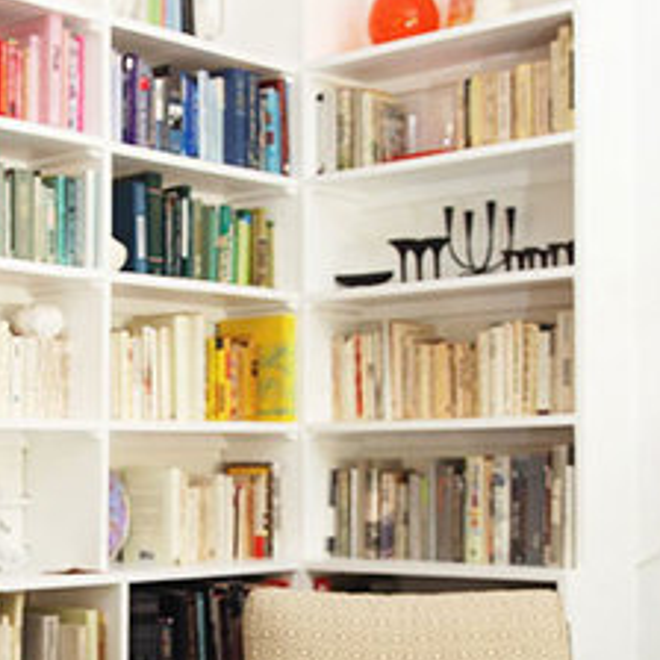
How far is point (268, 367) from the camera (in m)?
4.461
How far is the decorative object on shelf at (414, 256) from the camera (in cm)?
429.3
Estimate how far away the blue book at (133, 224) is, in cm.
408.6
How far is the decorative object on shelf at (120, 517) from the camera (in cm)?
409.8
